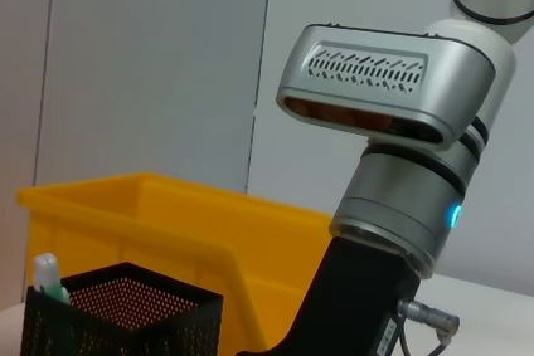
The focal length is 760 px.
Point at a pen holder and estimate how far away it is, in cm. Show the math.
Pixel: (120, 336)
Edges: (23, 330), (219, 330)
Apparent size = 219 - 23 = 196 px
Actual size ≈ 9.7 cm
Distance from the camera = focal length * actual size / apparent size = 760 * 9.7 / 196 = 37.6 cm
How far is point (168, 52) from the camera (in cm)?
80.7
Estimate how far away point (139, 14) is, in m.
0.753
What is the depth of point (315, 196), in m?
0.983
